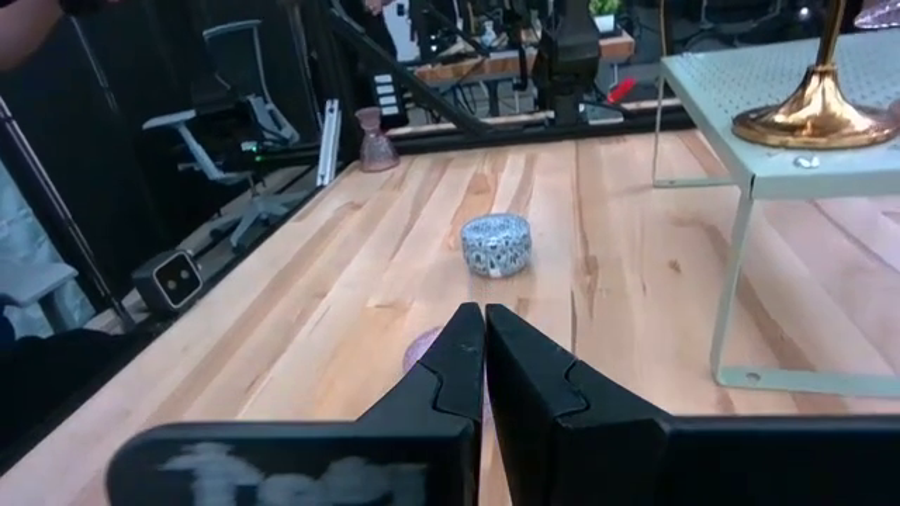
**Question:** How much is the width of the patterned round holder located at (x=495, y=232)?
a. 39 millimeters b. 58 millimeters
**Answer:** b

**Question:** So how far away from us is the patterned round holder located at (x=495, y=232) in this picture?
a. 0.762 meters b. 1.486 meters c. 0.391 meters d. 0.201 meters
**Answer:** c

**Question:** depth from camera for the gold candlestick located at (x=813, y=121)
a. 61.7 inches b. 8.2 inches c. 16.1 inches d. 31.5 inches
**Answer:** b

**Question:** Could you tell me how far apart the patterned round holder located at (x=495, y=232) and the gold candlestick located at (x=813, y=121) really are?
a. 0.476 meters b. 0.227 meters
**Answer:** b

